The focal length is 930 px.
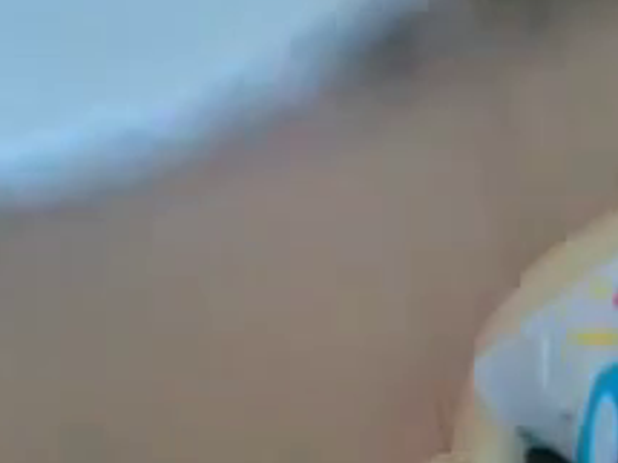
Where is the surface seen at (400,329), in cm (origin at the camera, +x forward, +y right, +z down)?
(14.8, 1.5, 1.5)

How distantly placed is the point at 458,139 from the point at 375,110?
0.014 metres

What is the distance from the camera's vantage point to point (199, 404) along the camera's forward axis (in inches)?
5.81

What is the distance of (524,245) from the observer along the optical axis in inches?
5.82

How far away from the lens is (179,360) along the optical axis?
0.487 ft

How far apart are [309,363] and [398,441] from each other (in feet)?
0.061

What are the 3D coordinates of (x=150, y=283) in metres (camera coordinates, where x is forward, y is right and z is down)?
(0.150, -0.023, 0.008)

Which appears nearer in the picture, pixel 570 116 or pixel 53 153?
pixel 53 153

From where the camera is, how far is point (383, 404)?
146 millimetres

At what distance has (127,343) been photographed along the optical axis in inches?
5.87

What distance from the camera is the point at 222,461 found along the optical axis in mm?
147

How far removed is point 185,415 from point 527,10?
83mm

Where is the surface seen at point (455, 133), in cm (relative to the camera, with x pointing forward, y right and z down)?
(15.0, 2.3, -1.6)

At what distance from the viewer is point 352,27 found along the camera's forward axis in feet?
0.500

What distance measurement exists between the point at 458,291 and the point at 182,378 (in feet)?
0.145

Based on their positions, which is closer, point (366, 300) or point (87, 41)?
point (87, 41)

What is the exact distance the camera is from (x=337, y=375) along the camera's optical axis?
147 mm

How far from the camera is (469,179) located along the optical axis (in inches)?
5.88

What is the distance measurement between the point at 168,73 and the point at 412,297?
0.050m
